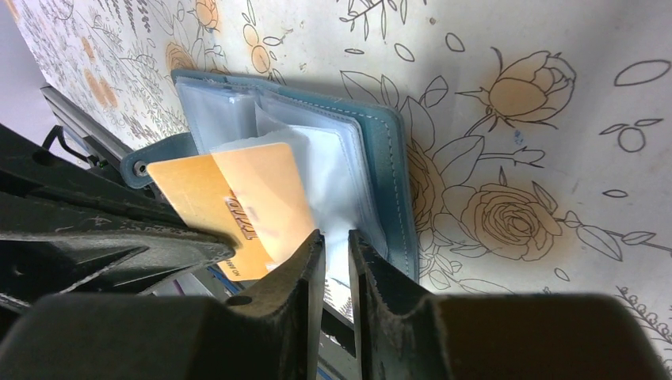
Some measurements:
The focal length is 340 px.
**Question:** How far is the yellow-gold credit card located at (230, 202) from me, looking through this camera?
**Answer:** about 139 millimeters

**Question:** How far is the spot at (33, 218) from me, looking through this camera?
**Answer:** about 122 millimeters

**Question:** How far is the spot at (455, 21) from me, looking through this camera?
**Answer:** about 86 millimeters

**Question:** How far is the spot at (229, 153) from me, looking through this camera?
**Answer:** about 122 millimeters

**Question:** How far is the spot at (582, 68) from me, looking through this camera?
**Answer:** about 73 millimeters

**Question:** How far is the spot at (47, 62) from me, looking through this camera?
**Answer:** about 439 millimeters

